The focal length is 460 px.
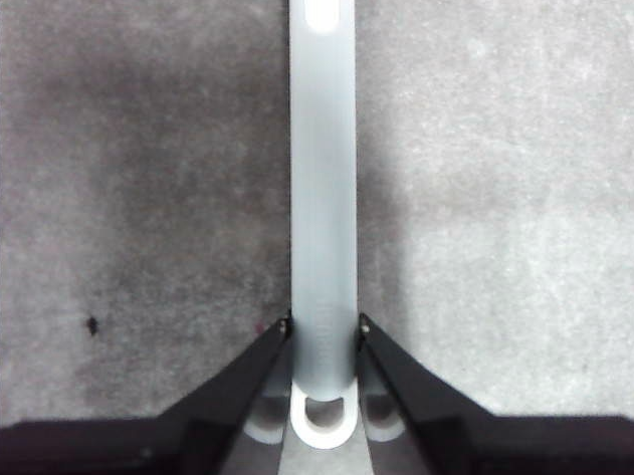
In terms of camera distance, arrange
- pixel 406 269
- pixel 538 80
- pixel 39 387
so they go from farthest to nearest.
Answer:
pixel 538 80
pixel 406 269
pixel 39 387

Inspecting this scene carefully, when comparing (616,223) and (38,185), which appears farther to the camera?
(616,223)

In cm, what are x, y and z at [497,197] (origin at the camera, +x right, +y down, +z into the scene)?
(6.5, -1.4, 16.4)

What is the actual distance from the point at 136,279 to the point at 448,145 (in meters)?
0.111

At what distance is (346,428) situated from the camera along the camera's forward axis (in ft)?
0.409

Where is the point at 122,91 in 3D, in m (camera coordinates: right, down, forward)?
(-0.055, -0.041, 0.129)

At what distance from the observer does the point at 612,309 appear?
174 mm

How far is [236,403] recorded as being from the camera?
84mm

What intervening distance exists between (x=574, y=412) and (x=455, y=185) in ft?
0.302

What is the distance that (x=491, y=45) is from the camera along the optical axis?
6.76 inches

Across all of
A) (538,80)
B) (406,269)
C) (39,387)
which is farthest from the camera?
(538,80)

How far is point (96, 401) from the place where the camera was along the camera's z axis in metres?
0.117

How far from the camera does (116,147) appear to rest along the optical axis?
127 millimetres

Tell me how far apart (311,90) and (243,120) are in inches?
1.18

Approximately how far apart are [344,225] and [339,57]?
0.143 ft

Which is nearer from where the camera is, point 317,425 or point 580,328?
point 317,425

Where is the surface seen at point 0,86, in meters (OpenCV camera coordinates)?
(-0.083, -0.039, 0.120)

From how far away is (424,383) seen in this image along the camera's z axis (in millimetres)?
90

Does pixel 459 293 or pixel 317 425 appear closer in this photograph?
pixel 317 425

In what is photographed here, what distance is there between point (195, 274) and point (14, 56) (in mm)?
75

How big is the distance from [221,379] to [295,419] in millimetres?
39

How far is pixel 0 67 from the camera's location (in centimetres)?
12.1

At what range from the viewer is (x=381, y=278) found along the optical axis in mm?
145
